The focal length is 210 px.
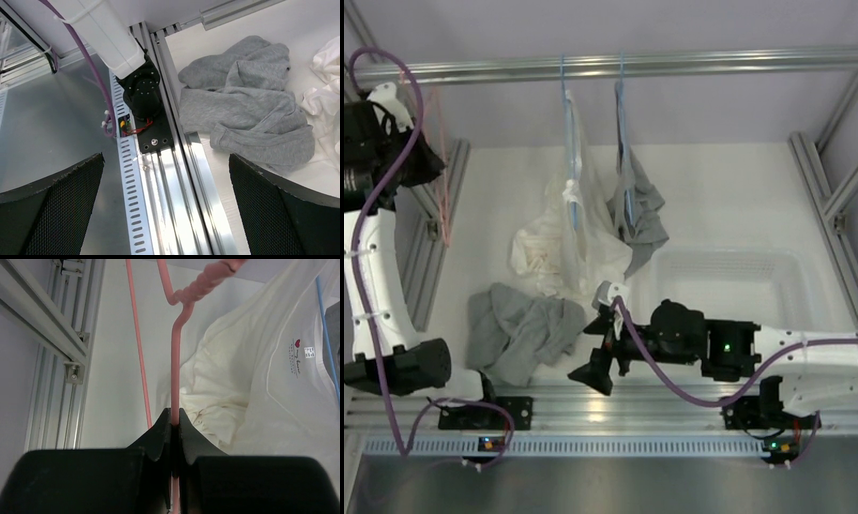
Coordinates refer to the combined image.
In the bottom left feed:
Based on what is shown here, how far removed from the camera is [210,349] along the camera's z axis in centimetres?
54.6

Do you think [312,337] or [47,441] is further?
[47,441]

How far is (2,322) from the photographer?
1.241 feet

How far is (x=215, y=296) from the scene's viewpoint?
59.4cm

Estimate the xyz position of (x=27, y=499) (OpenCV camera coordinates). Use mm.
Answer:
(-21, 16, 30)

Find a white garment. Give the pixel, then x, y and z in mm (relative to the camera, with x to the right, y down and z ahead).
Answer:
(255,391), at (172, 11, 431)

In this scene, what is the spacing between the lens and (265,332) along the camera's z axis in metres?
0.411

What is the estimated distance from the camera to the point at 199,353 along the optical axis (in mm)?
559

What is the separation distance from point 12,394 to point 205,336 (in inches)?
17.50

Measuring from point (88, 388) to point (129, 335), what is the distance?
0.553ft

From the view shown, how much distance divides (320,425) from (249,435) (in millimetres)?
139

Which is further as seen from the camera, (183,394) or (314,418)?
(183,394)

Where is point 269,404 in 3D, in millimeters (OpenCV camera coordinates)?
(177, 33, 376)

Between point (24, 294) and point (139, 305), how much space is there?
376 millimetres

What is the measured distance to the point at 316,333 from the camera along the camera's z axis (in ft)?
1.005

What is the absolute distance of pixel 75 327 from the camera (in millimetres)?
471

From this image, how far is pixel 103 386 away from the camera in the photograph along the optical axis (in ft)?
1.652

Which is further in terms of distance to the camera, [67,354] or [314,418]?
[67,354]
